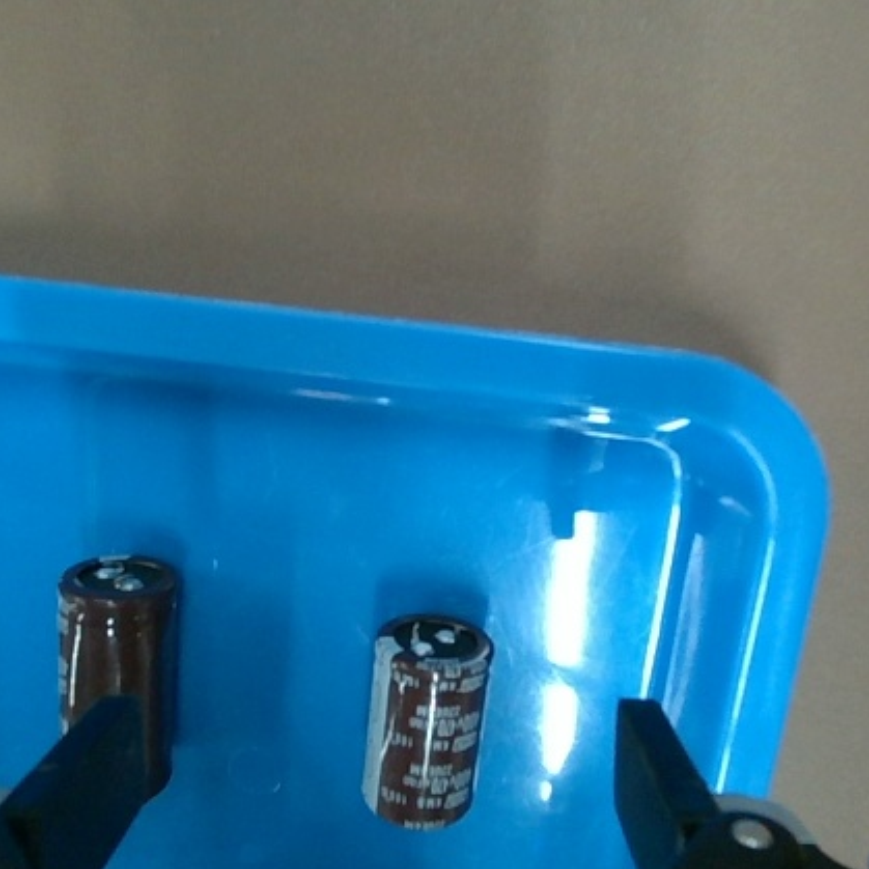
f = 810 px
Does the dark brown capacitor have a width larger than 0.59 inches?
Answer: yep
Please, the length of the dark brown capacitor in inches? Tell me briefly.
Answer: Approximately 2.1 inches.
Give me the depth of the dark brown capacitor. In inches, please. Tell me briefly.
Answer: Roughly 7.6 inches.
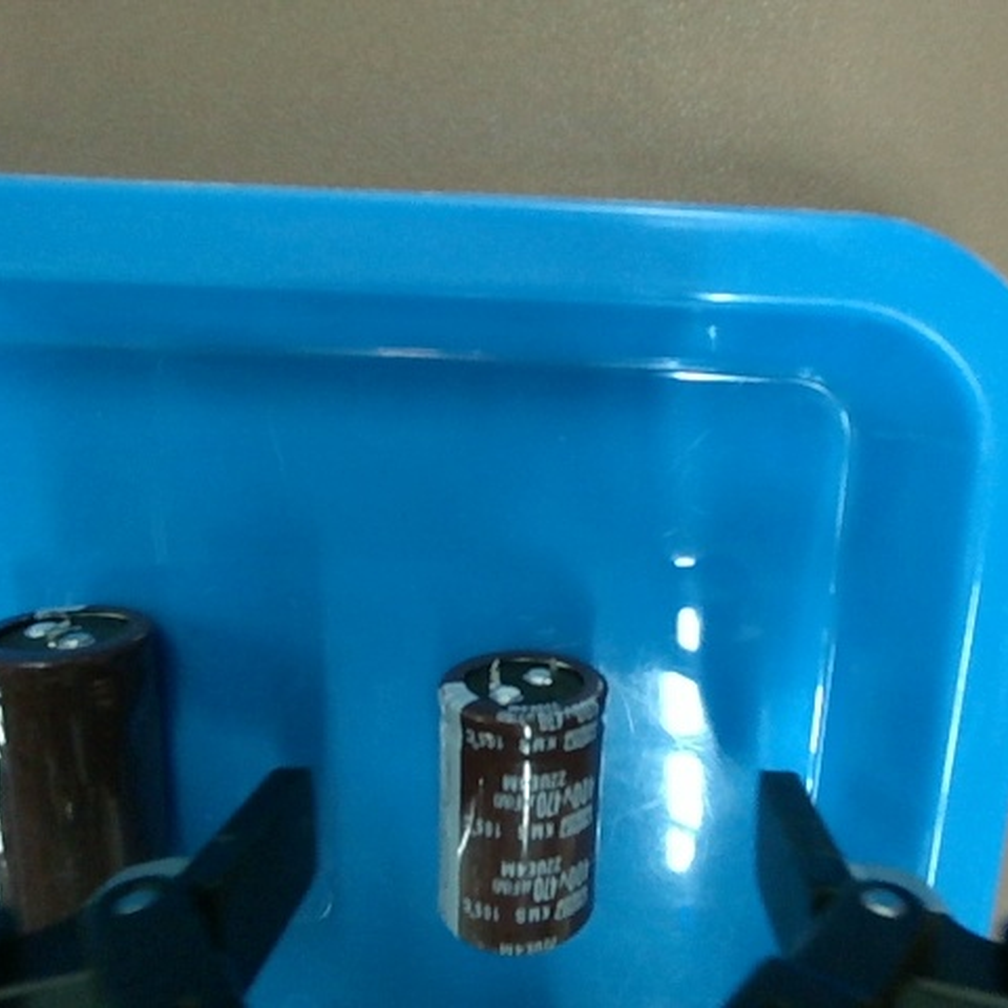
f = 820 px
Does the brown capacitor have a width larger than 2 inches?
Answer: nope
Please, the length of the brown capacitor in inches? Tell me briefly.
Answer: Approximately 2.1 inches.
Give me the depth of the blue tray. In inches, please. Tell me briefly.
Answer: Roughly 4.6 inches.
